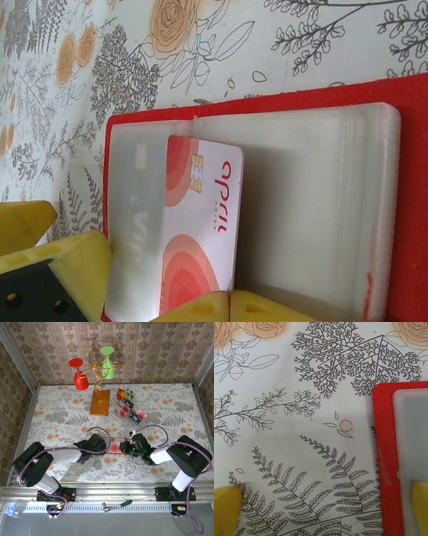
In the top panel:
Tell me: the spot at pixel (311, 141) or the spot at pixel (23, 157), which is nearer the camera?
Answer: spot at pixel (311, 141)
Quick check: how far is the spot at pixel (324, 173) from the spot at pixel (295, 136) in mm? Just the number.
Answer: 13
Please give distance of the spot at pixel (311, 141) from the spot at pixel (411, 53). I need it in mm. Just the number.
Answer: 30
